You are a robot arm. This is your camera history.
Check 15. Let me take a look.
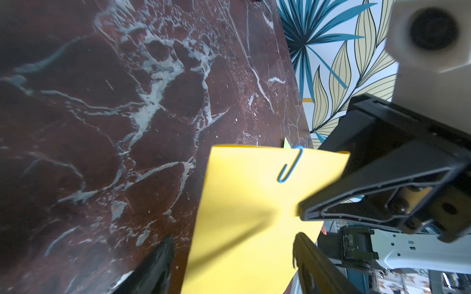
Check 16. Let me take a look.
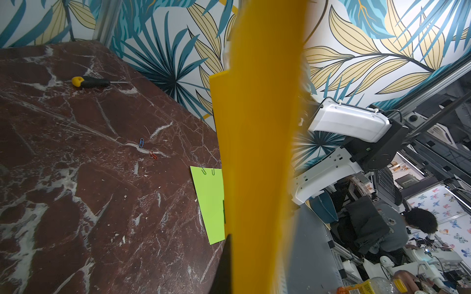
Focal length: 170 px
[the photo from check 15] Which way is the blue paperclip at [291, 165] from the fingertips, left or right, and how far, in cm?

right: 3.0cm

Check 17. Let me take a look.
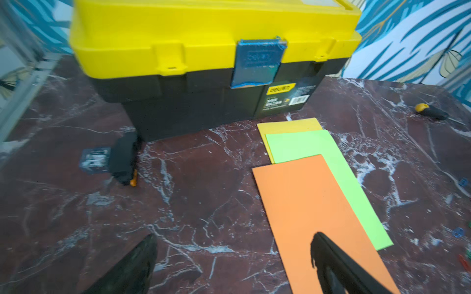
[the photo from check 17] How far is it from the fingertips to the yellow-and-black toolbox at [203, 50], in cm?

16.0cm

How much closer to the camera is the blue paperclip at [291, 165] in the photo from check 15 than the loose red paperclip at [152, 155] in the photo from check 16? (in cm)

35.3cm

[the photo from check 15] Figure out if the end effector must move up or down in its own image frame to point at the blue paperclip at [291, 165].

up

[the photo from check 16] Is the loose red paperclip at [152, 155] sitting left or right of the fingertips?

left

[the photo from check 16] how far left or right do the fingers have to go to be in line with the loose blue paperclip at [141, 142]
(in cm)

left: 25.0cm

